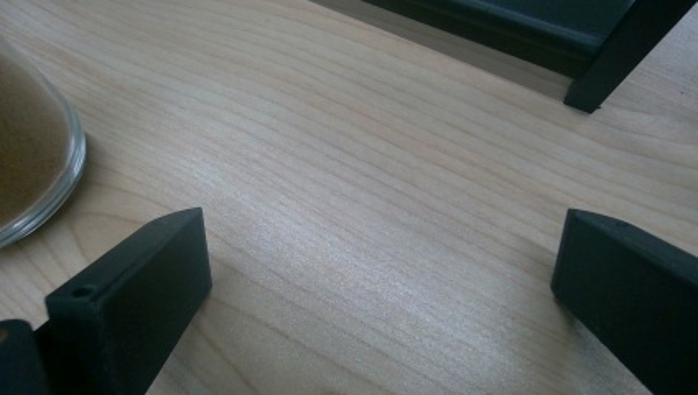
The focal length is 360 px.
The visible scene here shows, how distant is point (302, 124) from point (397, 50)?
0.037m

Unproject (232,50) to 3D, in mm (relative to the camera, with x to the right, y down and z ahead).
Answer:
(-33, -43, 103)

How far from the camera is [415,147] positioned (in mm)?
87

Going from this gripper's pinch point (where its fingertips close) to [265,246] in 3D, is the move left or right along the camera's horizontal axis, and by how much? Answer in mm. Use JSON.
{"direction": "left", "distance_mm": 26}

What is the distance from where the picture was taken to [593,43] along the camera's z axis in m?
0.087

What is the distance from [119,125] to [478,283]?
94 mm

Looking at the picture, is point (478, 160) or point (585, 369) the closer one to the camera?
point (585, 369)

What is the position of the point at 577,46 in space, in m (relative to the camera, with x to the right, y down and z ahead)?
(0.057, -0.038, 0.088)

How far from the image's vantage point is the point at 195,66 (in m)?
0.100

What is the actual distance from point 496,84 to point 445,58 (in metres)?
0.016

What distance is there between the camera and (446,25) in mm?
105

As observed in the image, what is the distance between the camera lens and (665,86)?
0.095 metres

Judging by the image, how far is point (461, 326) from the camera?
6.7cm

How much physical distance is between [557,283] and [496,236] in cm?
1.5

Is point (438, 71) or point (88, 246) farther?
point (438, 71)

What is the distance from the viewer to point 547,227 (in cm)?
7.6

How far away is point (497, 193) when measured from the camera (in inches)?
3.17

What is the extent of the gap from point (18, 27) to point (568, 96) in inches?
6.29

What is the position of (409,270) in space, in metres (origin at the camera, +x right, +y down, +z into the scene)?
(0.012, 0.015, 0.072)

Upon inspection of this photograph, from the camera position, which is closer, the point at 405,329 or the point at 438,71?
the point at 405,329

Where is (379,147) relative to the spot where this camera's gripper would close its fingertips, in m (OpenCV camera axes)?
(-0.001, -0.021, -0.026)

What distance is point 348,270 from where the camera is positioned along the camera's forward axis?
0.073 metres

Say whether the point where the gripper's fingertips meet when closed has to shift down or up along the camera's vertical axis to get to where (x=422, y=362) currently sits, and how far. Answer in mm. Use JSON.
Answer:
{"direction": "down", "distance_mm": 22}

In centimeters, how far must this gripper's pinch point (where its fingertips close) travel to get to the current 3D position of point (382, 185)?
3.3

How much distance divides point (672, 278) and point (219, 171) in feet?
0.269
